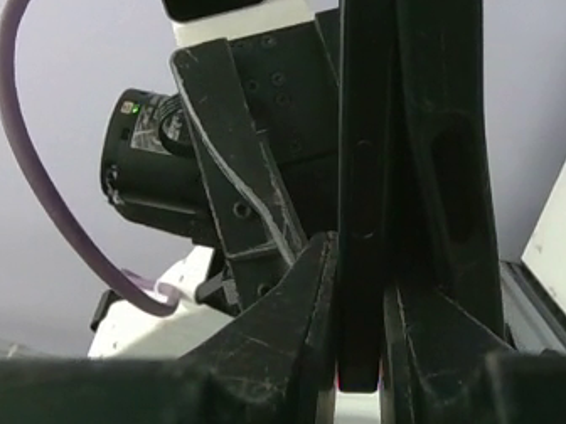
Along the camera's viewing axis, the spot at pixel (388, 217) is 0.113m out.
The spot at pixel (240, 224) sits 0.244m from the camera.
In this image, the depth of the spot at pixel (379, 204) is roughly 0.111m.
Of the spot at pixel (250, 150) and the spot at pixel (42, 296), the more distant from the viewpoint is the spot at pixel (42, 296).
